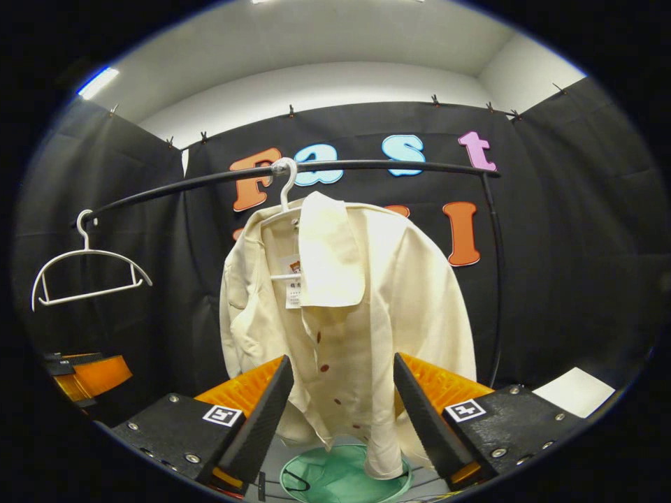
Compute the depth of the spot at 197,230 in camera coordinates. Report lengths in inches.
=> 40.0 in
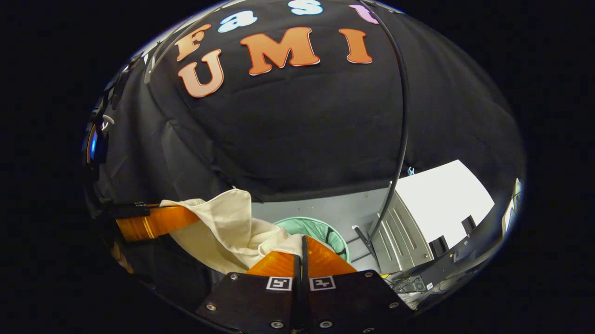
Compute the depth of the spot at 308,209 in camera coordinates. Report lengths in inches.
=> 45.3 in
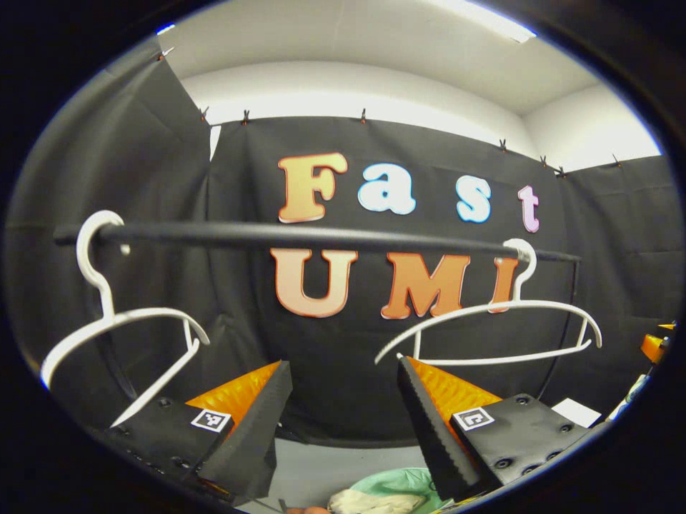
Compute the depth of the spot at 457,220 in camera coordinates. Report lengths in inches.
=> 32.3 in
